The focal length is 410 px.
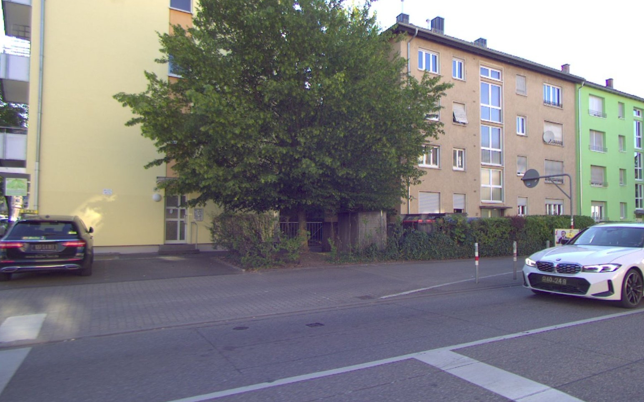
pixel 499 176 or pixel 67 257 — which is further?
pixel 499 176

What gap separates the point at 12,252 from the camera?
3662 millimetres

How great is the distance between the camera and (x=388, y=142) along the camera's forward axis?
13.0 metres

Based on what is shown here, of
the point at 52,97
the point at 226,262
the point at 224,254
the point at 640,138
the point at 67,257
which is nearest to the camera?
the point at 67,257

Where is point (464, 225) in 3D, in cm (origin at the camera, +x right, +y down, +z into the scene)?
(539, 90, 1528)

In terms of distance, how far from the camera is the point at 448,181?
24720 millimetres

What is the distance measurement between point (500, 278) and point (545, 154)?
23561mm

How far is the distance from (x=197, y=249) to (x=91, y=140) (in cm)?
562

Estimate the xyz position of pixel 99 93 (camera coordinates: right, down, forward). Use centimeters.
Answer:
(-855, -399, 1621)

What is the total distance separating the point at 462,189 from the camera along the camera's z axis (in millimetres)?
25260

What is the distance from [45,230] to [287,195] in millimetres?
6012

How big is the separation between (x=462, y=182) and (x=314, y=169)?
55.6ft

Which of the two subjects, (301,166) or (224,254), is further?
(224,254)

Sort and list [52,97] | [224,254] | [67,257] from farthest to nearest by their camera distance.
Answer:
[52,97] > [224,254] > [67,257]

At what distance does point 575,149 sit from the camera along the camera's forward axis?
101 feet

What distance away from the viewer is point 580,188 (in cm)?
3088

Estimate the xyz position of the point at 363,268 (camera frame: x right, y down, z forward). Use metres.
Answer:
(1.14, 1.80, 11.34)

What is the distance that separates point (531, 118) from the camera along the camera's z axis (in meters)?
28.6

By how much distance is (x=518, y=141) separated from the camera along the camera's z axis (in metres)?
27.9

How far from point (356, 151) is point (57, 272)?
873cm

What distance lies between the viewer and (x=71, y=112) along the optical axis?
1577cm

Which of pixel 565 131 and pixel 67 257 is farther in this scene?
pixel 565 131

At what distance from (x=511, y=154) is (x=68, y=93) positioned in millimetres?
25345
